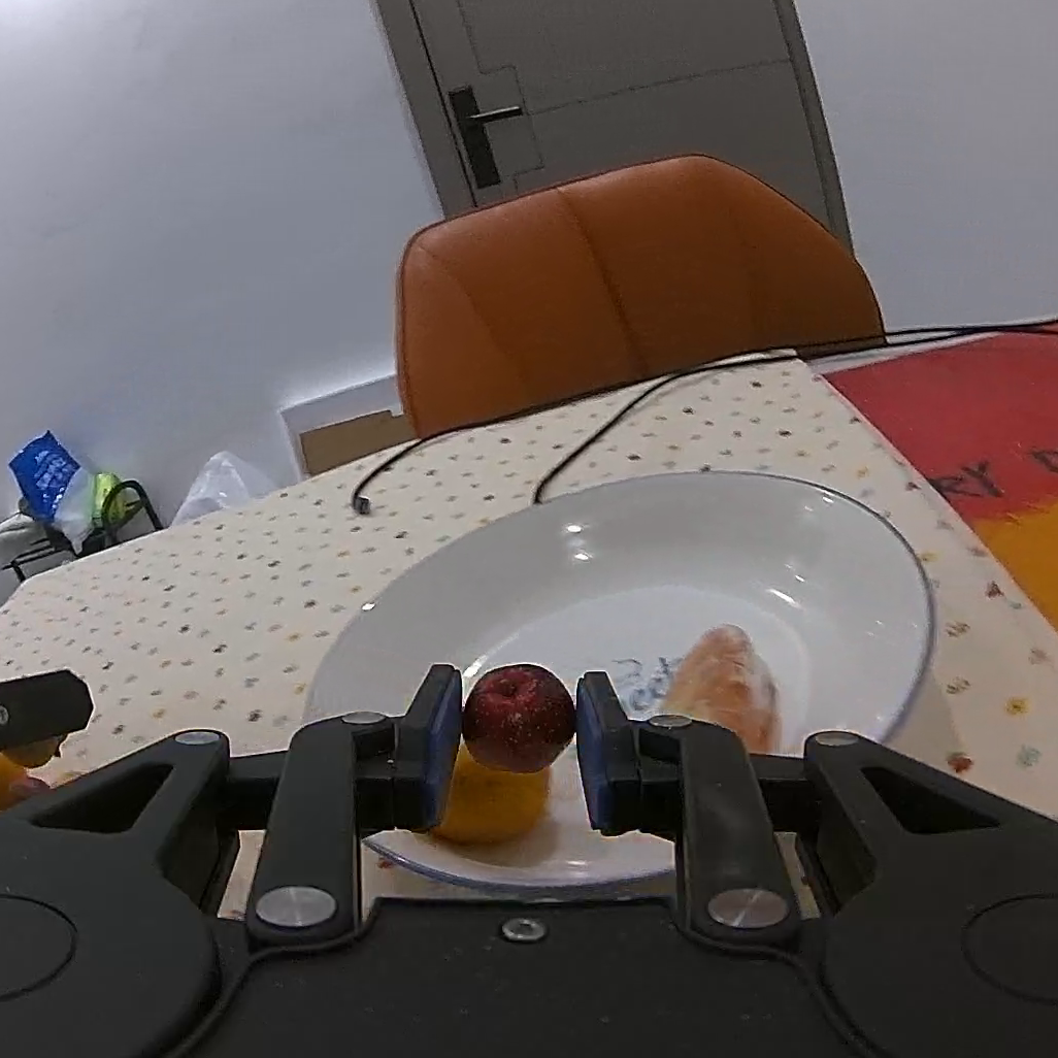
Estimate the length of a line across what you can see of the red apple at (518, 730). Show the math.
True size: about 1.8 cm
Endpoints: (518, 665), (518, 771)
Size in pixels = 771 - 665 = 106 px
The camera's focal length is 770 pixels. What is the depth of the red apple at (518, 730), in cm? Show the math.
Depth = focal length * true size / size in pixels = 770 * 1.8 / 106 = 13.1 cm
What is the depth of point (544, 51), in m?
1.483
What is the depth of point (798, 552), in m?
0.277
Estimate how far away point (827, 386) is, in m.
0.465
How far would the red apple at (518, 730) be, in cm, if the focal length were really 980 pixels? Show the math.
Depth = focal length * true size / size in pixels = 980 * 1.8 / 106 = 16.6 cm
